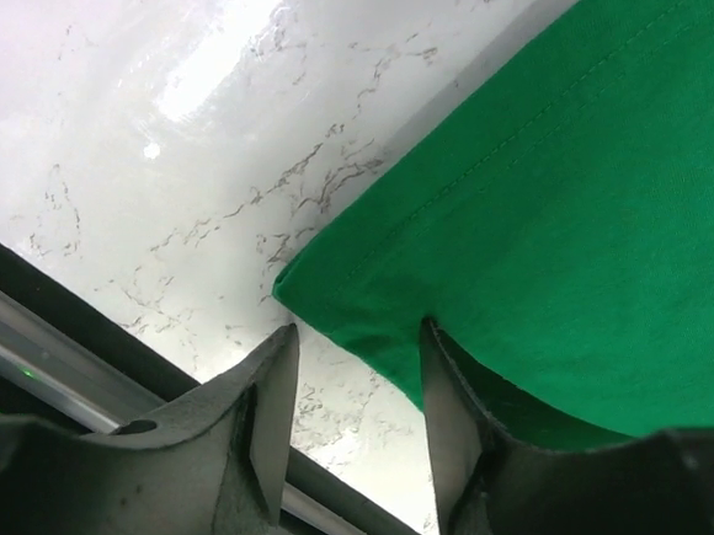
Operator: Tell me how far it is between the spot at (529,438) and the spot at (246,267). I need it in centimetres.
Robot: 9.7
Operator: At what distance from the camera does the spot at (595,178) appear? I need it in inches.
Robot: 4.8
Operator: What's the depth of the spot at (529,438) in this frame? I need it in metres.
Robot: 0.066
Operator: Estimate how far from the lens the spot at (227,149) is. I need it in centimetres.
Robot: 12.5
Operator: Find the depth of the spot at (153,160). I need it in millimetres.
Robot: 126
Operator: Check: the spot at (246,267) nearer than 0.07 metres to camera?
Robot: No
